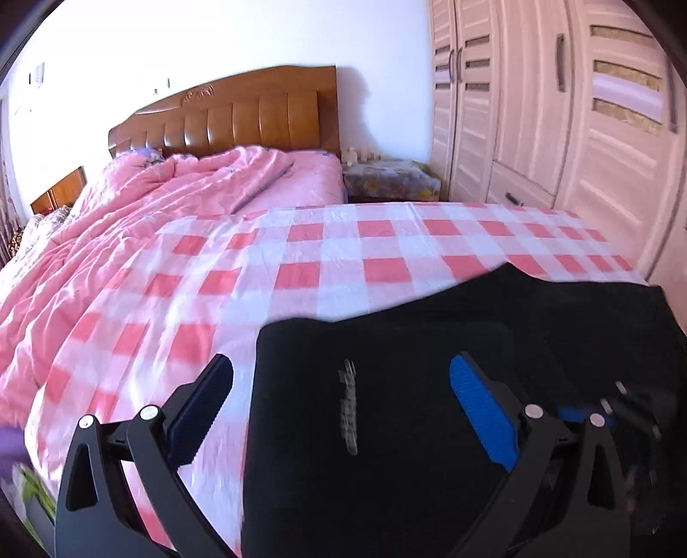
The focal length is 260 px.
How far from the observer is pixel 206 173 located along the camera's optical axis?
1078 millimetres

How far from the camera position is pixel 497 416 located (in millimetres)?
66

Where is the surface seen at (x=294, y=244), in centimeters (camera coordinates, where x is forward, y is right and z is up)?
(39.7, -7.4, 5.8)

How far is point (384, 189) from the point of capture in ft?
4.67

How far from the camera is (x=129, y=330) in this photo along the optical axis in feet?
0.88

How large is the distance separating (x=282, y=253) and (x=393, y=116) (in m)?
1.58

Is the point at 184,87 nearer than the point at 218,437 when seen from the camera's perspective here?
No

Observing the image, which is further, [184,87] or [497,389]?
[184,87]

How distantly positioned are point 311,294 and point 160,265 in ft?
0.94

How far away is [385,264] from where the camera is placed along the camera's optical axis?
13.59 inches

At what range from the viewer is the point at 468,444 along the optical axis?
0.15m

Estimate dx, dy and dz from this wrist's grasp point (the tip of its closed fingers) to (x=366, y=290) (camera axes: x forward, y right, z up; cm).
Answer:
(17.8, 2.8, 2.5)

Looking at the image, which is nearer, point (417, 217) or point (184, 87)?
point (417, 217)

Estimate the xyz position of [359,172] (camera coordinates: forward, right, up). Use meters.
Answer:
(1.391, 0.094, 0.612)

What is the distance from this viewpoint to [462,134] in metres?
1.12

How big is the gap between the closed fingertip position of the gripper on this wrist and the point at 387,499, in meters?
0.11

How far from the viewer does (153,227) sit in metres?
0.55

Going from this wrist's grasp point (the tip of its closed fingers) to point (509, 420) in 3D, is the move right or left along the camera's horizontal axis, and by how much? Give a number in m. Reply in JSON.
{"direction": "right", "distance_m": 0.050}

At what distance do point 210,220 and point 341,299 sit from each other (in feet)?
1.19

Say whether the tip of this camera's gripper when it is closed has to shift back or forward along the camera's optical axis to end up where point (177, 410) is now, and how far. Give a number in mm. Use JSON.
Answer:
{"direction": "back", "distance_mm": 66}

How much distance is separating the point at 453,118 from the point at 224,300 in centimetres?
147.8

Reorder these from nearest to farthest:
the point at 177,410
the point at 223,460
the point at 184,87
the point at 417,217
1. the point at 177,410
2. the point at 223,460
3. the point at 417,217
4. the point at 184,87

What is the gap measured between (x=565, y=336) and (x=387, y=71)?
1770 millimetres

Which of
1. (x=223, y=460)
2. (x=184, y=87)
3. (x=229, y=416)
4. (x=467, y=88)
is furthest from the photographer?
(x=184, y=87)

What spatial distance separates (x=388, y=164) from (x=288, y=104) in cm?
72.6

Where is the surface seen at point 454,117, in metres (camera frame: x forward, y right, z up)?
(1.144, 0.610, 0.896)

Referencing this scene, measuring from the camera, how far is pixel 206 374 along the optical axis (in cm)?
8.7
